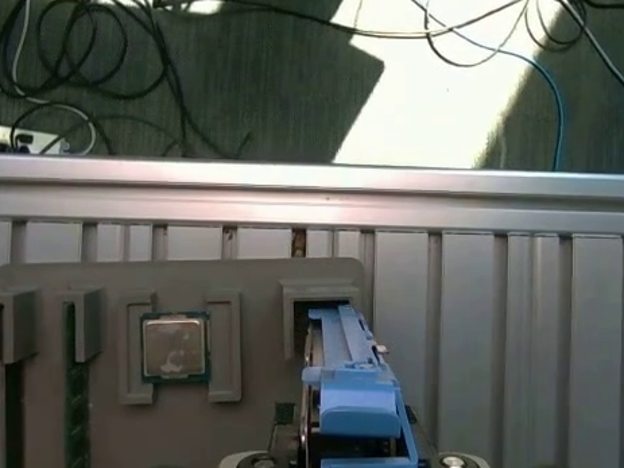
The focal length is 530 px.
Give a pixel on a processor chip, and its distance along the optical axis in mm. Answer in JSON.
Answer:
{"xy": [174, 348], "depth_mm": 287}

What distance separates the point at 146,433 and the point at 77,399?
42 mm

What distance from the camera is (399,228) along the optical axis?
31.4 cm

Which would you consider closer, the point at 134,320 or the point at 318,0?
the point at 134,320

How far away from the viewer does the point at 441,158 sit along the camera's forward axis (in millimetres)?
1172

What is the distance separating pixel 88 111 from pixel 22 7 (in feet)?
0.879

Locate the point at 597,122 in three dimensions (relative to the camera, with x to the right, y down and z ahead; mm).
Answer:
(646, -253, 1181)

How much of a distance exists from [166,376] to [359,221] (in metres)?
0.137

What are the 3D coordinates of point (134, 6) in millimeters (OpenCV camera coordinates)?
(-386, -494, 1140)

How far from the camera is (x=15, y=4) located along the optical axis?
1.132 metres

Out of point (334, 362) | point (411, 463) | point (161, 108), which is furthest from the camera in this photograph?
point (161, 108)

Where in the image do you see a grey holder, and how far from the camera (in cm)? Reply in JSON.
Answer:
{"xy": [254, 279], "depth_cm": 30.1}

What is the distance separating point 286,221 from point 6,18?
1.140 meters

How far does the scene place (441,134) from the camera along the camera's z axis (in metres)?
1.171

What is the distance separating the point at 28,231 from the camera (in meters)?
0.304

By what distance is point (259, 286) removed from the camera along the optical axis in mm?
300

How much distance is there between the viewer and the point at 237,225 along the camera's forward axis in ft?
1.015

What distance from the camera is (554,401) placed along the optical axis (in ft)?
1.040

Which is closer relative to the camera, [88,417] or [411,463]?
[411,463]

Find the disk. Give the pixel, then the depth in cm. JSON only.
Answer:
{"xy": [345, 363], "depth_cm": 15.8}
